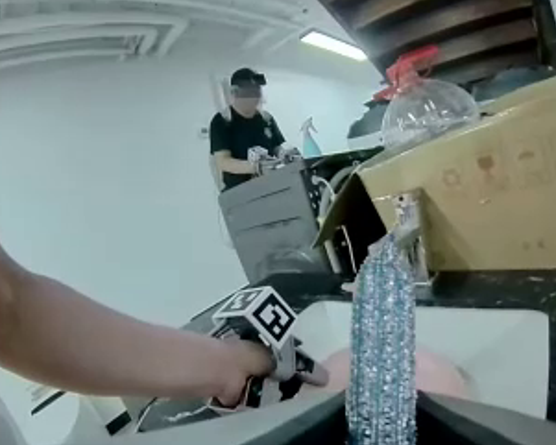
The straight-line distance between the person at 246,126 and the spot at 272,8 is 1262 millimeters.
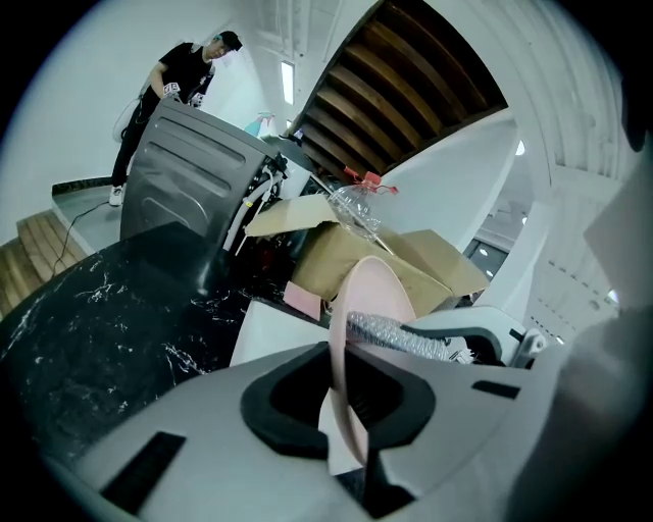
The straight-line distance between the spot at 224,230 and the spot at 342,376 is 532 millimeters.
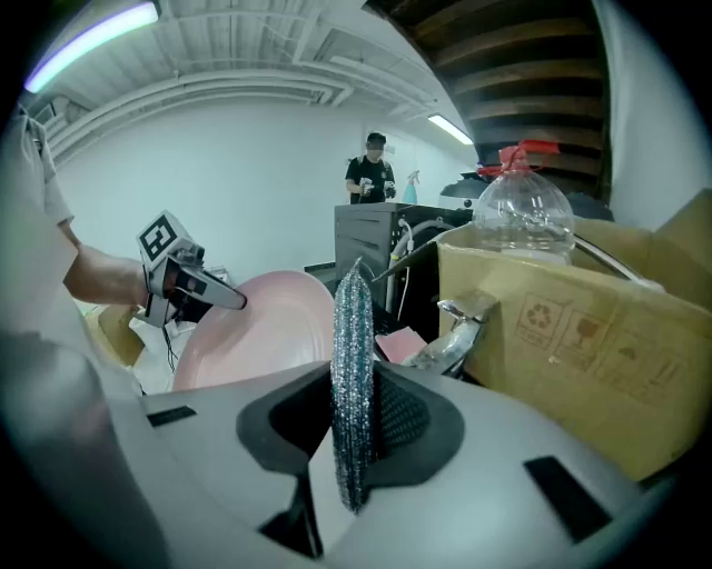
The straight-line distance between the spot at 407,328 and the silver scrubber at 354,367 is 342 millimeters.
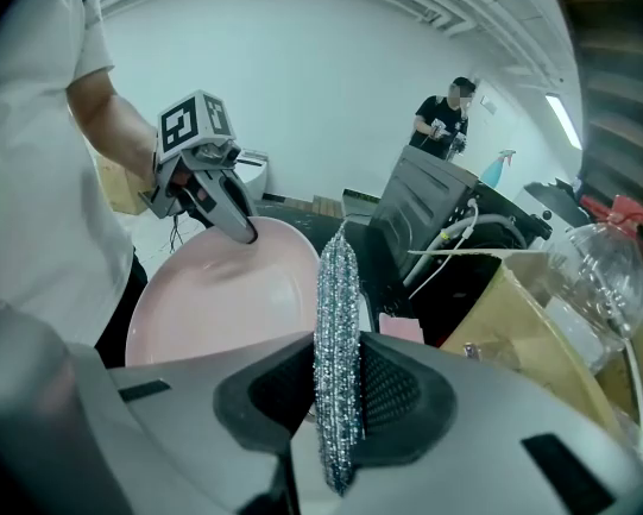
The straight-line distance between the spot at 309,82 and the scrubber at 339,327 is 2134 millimeters.
